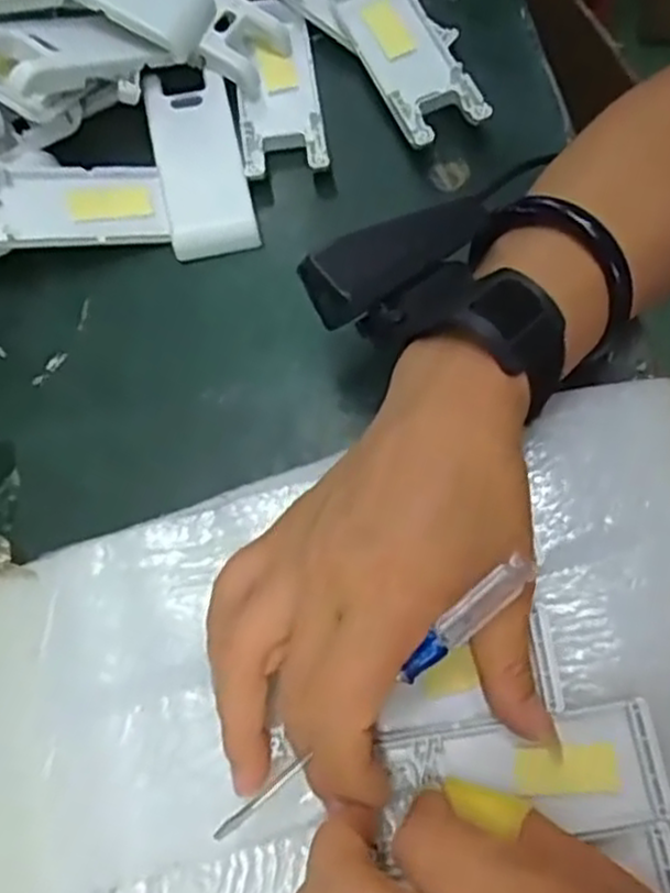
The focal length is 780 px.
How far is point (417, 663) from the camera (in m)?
0.239
